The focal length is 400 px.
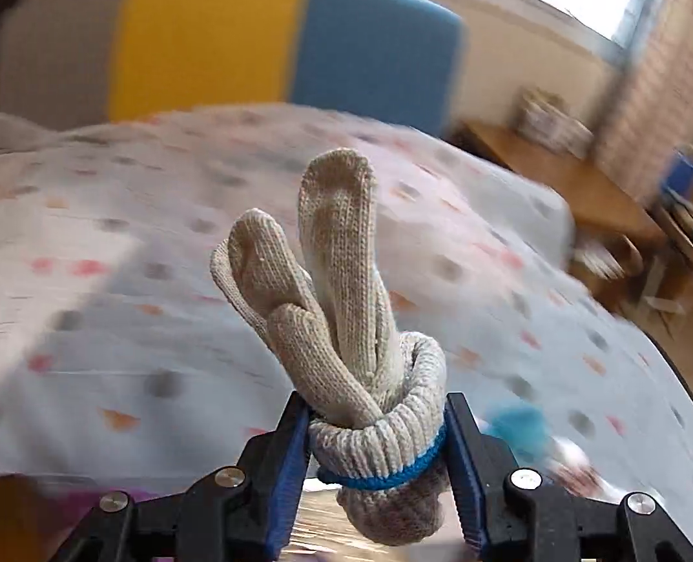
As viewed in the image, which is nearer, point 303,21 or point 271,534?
point 271,534

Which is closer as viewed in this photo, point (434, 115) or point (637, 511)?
point (637, 511)

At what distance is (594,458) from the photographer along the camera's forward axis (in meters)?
0.35

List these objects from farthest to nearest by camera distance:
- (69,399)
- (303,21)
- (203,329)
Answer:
1. (303,21)
2. (203,329)
3. (69,399)

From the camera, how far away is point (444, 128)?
87.3 cm

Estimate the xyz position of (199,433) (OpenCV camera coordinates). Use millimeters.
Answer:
(-130, 130, 310)

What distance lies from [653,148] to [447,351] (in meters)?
1.29

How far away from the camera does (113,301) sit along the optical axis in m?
0.39

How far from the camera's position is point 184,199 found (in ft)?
1.89

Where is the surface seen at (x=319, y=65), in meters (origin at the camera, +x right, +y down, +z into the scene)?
(-0.063, -0.448, 0.737)

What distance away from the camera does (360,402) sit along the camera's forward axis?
3.85 inches

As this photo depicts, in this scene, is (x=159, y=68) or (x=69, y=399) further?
(x=159, y=68)

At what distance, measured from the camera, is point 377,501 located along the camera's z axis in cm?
9.7

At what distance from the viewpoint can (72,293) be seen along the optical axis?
37.5cm

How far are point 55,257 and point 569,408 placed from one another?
65.0cm

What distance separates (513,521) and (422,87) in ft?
2.94

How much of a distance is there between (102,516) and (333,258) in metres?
0.09

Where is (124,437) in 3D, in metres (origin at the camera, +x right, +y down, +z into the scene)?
(-0.195, 0.132, 0.285)

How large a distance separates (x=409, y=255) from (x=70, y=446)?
0.43 metres

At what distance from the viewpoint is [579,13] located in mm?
1004

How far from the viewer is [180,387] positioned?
337 millimetres

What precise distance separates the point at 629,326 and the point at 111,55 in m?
1.14

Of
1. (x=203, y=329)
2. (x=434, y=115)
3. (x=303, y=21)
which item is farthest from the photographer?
(x=434, y=115)
